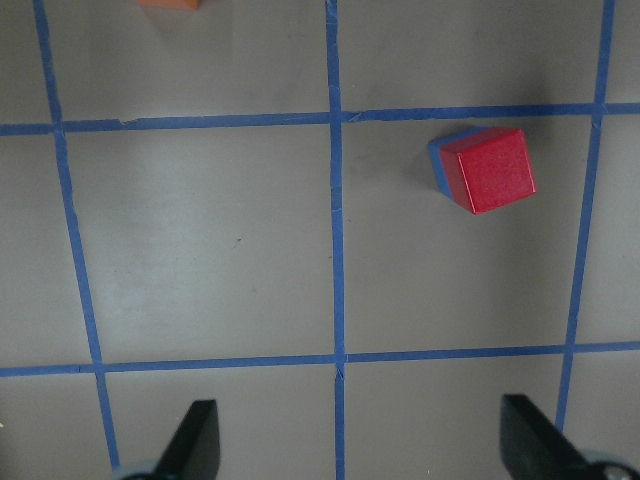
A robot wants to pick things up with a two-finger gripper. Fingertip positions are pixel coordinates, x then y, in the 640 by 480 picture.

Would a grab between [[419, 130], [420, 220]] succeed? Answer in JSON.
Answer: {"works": false, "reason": "misses"}

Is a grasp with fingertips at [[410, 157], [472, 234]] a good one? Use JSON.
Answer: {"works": false, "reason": "slips"}

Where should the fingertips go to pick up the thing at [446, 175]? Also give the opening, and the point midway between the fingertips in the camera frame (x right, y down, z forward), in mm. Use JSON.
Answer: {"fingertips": [[440, 133], [499, 214]], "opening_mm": 82, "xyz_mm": [117, -51, 365]}

